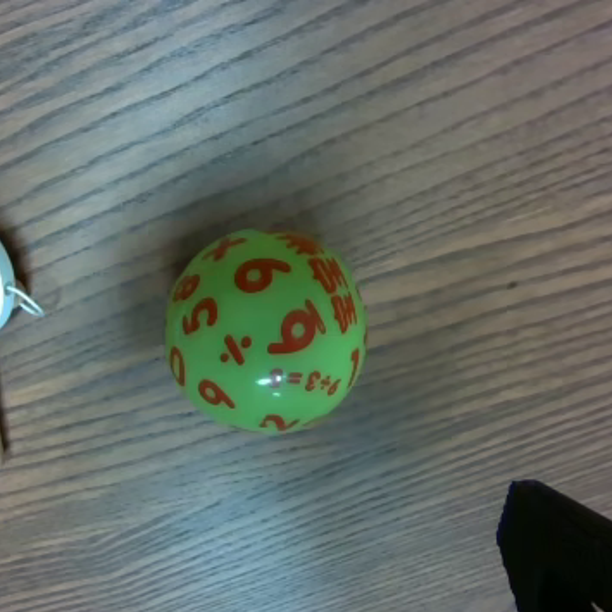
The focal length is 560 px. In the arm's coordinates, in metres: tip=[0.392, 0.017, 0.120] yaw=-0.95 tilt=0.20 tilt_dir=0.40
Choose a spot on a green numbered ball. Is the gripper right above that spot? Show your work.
Green numbered ball: at (268, 309)
Spot straight below the gripper: (216, 379)
Gap right in the image ≈ 0.015 m
Gap up in the image ≈ 0.020 m
Image right, in the arm's axes = (cos(yaw), sin(yaw)) = (cos(-0.95), sin(-0.95)) = (0.582, -0.813)
Image up, in the arm's axes = (-sin(yaw), cos(yaw)) = (0.813, 0.582)
Move = gap right × image right + gap up × image up = 0.015 × (0.582, -0.813) + 0.020 × (0.813, 0.582) = (0.025, -0.001) m
Target = tip + move = (0.392, 0.017) + (0.025, -0.001) = (0.417, 0.016) m
Distance to move = √(0.025² + (-0.001)²) = 0.025 m
Lined up (within 0.02 m)? 0.025 ≥ 0.02, so no
